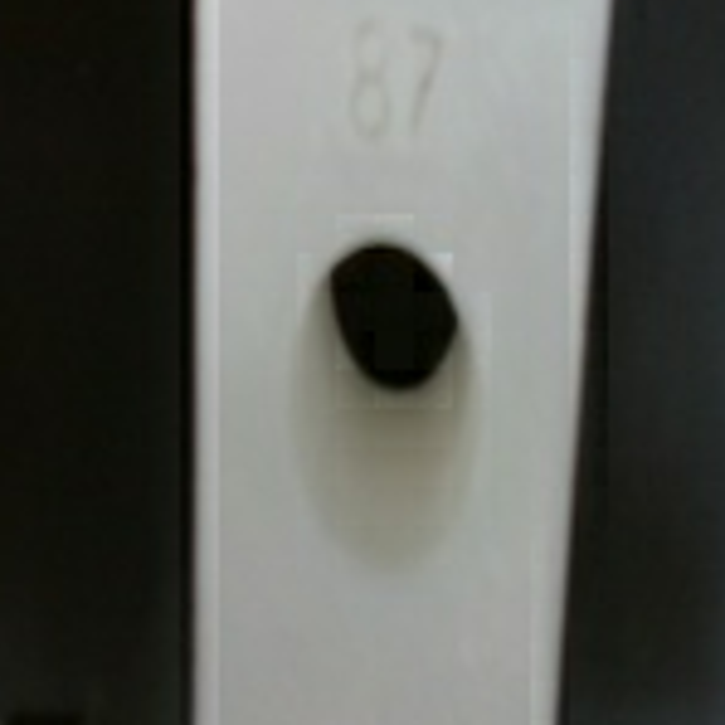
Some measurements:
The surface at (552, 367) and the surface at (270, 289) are 2.3 cm apart.
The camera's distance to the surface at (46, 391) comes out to 9.6 cm.
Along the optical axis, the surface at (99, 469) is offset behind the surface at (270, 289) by 3.5 cm.
